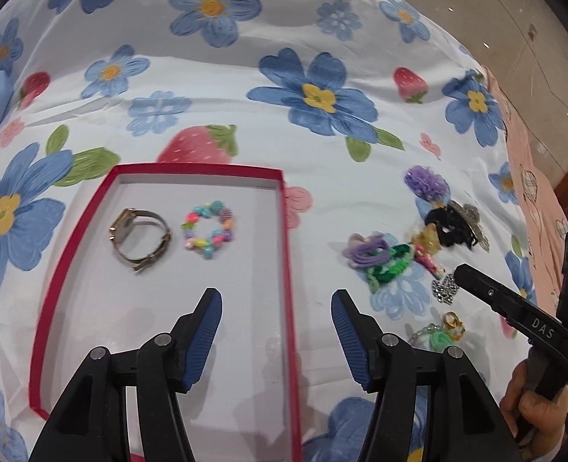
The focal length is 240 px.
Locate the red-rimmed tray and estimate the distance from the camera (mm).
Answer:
(284, 252), 207 mm

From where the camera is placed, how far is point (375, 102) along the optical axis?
0.470 m

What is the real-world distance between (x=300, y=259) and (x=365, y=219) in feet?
0.352

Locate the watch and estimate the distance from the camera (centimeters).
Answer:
(140, 237), 20.3 centimeters

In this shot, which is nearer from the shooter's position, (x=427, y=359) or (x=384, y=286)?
(x=427, y=359)

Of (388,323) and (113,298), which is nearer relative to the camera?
(113,298)

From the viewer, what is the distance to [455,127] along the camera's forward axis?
483mm

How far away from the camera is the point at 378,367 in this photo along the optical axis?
6.5 centimetres

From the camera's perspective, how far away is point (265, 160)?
11.58 inches

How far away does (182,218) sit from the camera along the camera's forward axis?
22.6 cm

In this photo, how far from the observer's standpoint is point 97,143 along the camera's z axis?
25.5 centimetres

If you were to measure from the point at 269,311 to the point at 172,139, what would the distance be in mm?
268

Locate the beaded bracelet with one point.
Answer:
(209, 231)

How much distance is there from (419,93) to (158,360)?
2.285 feet

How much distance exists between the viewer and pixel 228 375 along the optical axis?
0.482 feet

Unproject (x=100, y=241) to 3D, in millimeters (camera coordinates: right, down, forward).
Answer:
(-185, 10, 187)

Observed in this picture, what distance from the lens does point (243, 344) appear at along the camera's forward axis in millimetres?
165

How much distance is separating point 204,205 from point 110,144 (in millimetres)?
205

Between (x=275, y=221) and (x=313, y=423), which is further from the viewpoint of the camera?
(x=275, y=221)

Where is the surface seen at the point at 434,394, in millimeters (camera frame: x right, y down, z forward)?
(53, 56, 54)
